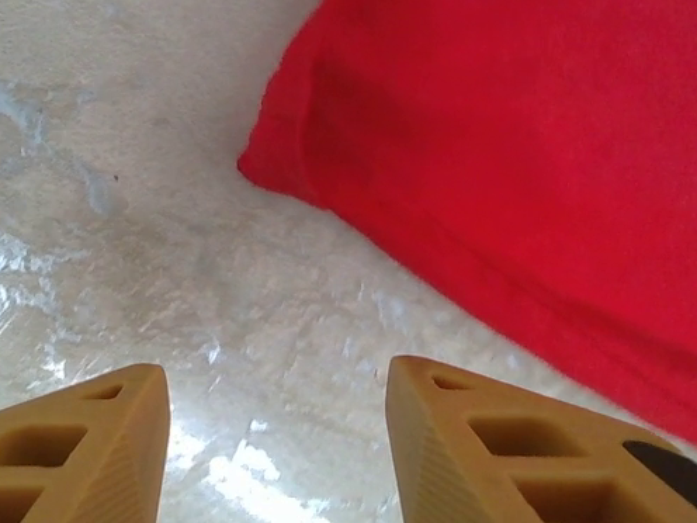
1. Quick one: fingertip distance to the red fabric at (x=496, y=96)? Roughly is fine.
8 centimeters
